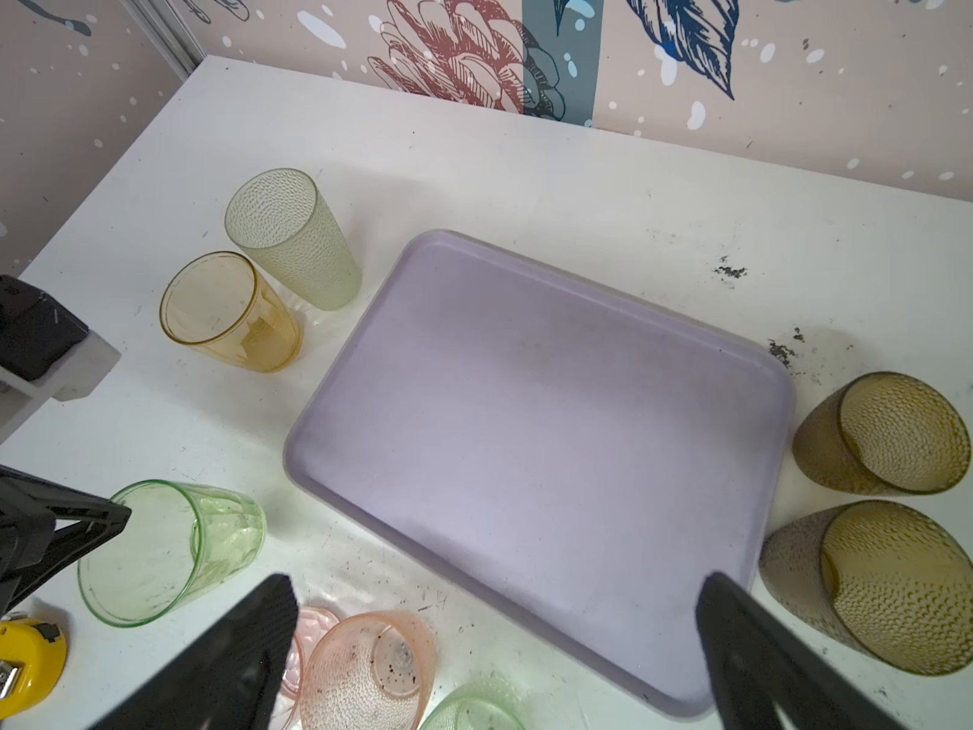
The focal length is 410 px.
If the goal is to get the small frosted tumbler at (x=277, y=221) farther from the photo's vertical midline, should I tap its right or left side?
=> Right
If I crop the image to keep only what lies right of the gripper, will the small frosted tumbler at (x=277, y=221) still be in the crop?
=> No
